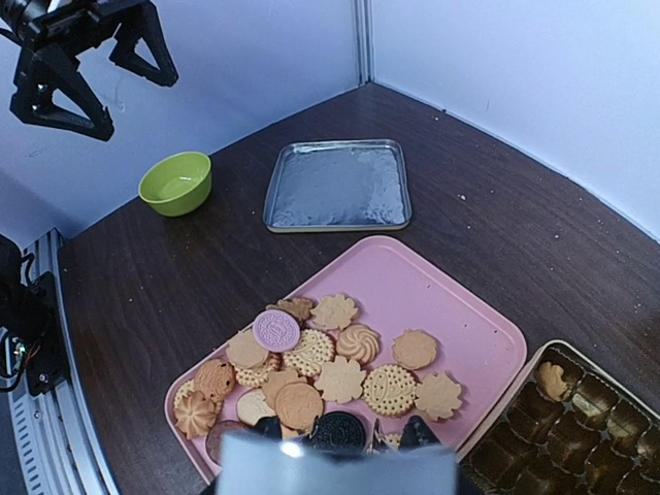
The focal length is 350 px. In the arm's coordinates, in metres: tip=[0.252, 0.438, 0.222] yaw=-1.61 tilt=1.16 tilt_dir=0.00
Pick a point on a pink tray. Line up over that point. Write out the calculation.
Pink tray: at (402, 293)
Spot straight below the gripper: (362, 481)
Offset right in the image: about 0.050 m
Offset up in the image: about 0.184 m
Image right, in the arm's axes = (cos(yaw), sin(yaw)) = (cos(-1.61), sin(-1.61)) = (-0.039, -0.999)
Image up, in the arm's axes = (-sin(yaw), cos(yaw)) = (0.999, -0.039)
Move = offset right * image right + offset up * image up = 0.050 * (-0.039, -0.999) + 0.184 * (0.999, -0.039) = (0.182, -0.057) m
New position = tip + move = (0.252, 0.438) + (0.182, -0.057) = (0.434, 0.381) m
Length of the move = sqrt(0.182^2 + (-0.057)^2) = 0.191 m
Lined up before moving (within 0.02 m)? 0.191 >= 0.02, so no
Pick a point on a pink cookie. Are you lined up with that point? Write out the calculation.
Pink cookie: at (275, 329)
Spot straight below the gripper: (362, 481)
Offset right in the image: about -0.072 m
Offset up in the image: about 0.133 m
Image right, in the arm's axes = (cos(yaw), sin(yaw)) = (cos(-1.61), sin(-1.61)) = (-0.039, -0.999)
Image up, in the arm's axes = (-sin(yaw), cos(yaw)) = (0.999, -0.039)
Move = offset right * image right + offset up * image up = -0.072 * (-0.039, -0.999) + 0.133 * (0.999, -0.039) = (0.136, 0.067) m
New position = tip + move = (0.252, 0.438) + (0.136, 0.067) = (0.388, 0.505) m
Length of the move = sqrt(0.136^2 + 0.067^2) = 0.152 m
Lined up (within 0.02 m)? 0.152 >= 0.02, so no
